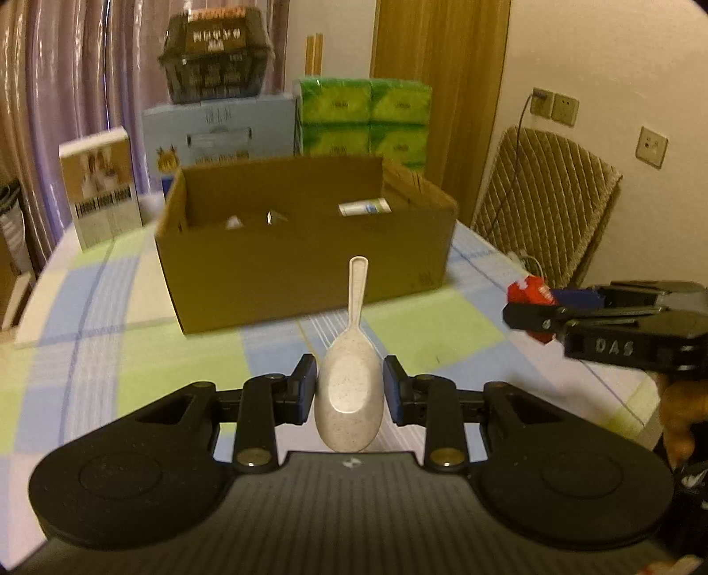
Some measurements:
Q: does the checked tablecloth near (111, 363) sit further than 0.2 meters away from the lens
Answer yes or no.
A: yes
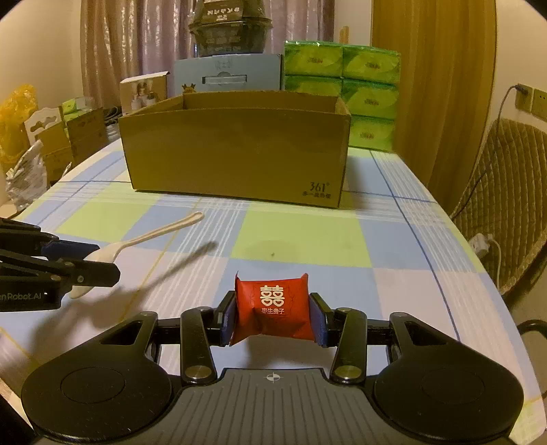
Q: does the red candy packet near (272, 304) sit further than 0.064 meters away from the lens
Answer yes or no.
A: yes
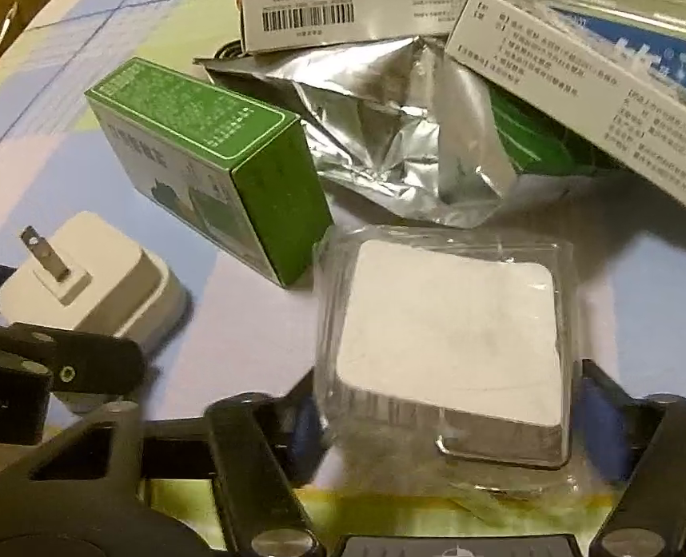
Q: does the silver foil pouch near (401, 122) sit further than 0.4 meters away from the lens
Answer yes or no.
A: no
